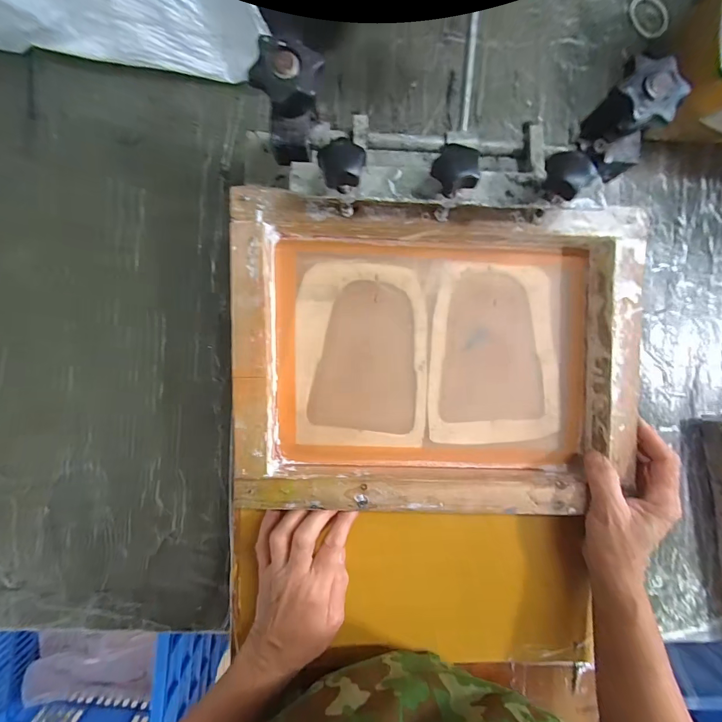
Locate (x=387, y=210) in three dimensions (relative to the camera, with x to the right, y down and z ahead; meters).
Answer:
(0.022, -0.126, 0.301)

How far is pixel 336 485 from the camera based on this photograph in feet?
1.013

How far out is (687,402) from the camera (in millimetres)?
398

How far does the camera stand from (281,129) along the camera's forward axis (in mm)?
272

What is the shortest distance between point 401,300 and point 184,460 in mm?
280

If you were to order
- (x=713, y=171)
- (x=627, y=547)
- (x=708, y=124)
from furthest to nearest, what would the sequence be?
1. (x=713, y=171)
2. (x=708, y=124)
3. (x=627, y=547)

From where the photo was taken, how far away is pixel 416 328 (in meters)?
0.337

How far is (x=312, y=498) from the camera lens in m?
0.309

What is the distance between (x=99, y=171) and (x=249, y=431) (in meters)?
0.319

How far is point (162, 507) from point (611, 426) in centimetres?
44.5

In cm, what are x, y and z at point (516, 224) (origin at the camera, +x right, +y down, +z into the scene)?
(13.2, -11.6, 30.5)

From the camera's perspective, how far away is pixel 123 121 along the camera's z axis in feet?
1.236

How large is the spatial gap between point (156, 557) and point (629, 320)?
0.515 metres

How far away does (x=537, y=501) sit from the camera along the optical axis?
1.038 ft

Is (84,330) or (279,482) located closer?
(279,482)

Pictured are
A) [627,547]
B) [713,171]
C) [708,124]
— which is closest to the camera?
[627,547]

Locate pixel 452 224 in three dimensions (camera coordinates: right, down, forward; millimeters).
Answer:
(77, -115, 302)

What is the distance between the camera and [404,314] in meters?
0.335

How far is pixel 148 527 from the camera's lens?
37.6 cm

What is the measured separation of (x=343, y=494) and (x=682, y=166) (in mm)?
500

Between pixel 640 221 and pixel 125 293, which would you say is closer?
pixel 640 221

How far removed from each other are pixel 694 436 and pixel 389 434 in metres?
0.353
